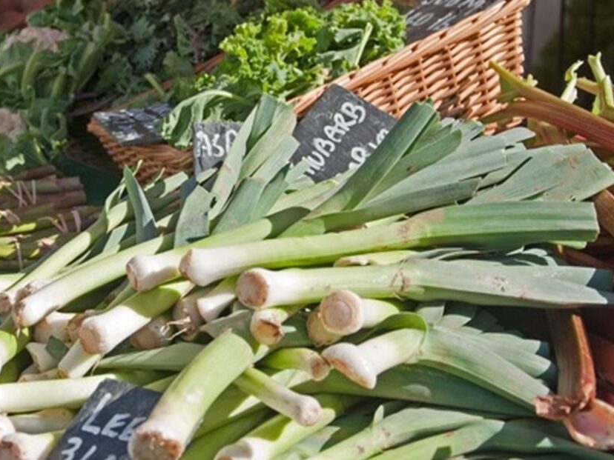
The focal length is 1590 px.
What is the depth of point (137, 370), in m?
1.086
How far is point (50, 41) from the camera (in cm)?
184.1
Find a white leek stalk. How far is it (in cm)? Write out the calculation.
Location: (404, 237)
Opposite edges: (180, 266), (593, 214)
Size in pixels = sqrt((593 - 180)**2 + (266 - 214)**2) = 416 px
Actual size ~ 29.0 cm
Depth = focal length * actual size / size in pixels = 1590 * 29.0 / 416 = 110.8 cm
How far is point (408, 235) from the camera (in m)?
1.116
